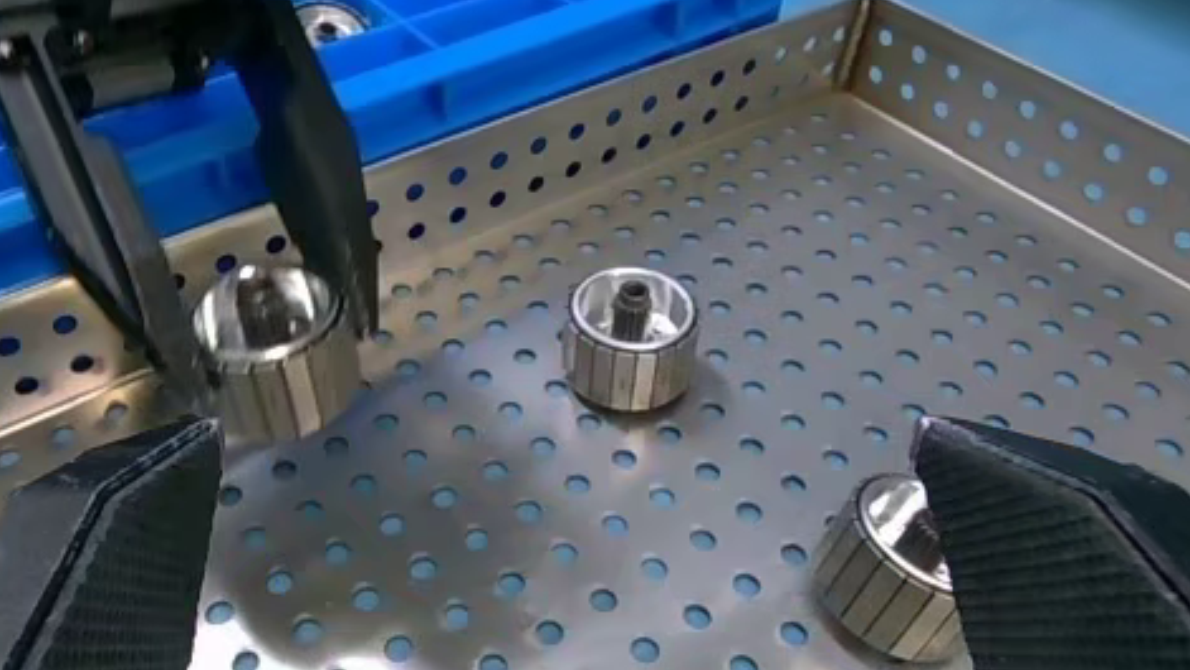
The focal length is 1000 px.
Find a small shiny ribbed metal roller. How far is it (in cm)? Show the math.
Pixel: (880, 562)
Endpoints: (857, 486), (902, 657)
Apparent span = sqrt((902 - 857)^2 + (657 - 486)^2) = 177 px
True span ≈ 3.6 cm
Depth = focal length * true span / apparent span = 1000 * 3.6 / 177 = 20.3 cm
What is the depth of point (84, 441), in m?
0.26
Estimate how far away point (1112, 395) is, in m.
0.26
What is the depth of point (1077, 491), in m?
0.08
